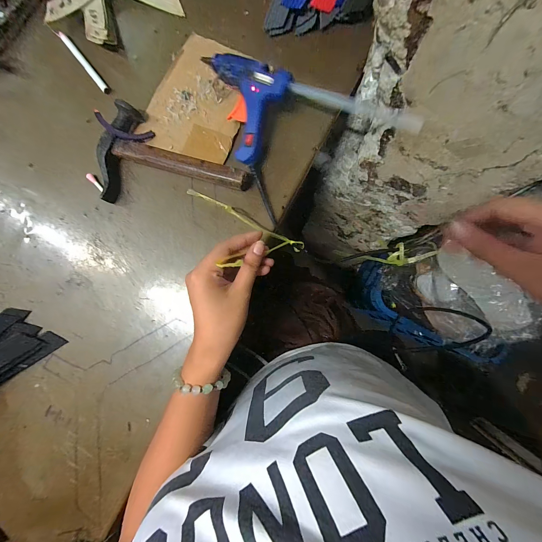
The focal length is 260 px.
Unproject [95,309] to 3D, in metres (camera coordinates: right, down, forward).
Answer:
(-0.219, 0.048, 0.320)

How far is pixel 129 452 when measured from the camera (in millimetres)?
302

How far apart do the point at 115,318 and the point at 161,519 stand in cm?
21.2

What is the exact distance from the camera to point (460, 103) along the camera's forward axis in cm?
20.9

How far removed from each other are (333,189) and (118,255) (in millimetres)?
364

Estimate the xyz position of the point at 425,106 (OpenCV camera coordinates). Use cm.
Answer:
(13.6, -14.5, 22.6)

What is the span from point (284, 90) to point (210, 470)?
0.374 m

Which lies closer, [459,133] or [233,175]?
[459,133]

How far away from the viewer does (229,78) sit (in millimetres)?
301

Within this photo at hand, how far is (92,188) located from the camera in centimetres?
32.6

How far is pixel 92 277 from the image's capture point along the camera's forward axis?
322 mm

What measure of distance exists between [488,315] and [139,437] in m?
0.641

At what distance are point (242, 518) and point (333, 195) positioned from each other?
0.460 meters

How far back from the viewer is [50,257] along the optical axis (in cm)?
32.7

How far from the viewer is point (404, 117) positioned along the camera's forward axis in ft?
0.816

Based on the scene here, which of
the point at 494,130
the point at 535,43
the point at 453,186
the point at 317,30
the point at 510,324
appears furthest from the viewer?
the point at 510,324

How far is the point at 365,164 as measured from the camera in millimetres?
345

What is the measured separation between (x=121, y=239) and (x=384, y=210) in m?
0.398

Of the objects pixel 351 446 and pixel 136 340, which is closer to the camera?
pixel 351 446

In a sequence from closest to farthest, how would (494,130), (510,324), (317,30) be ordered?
(494,130), (317,30), (510,324)

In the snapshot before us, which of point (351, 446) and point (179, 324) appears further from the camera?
point (179, 324)

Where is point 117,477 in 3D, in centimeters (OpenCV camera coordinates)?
(-17.9, 24.0, 29.9)

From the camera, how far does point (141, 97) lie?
13.24 inches
